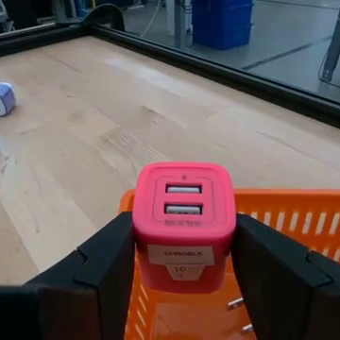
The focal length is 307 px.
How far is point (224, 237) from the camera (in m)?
0.093
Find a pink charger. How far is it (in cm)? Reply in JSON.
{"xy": [184, 222], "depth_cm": 9.6}
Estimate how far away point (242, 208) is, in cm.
16.1
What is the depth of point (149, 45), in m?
0.502
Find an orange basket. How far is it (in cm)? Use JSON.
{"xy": [339, 235], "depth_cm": 16.4}
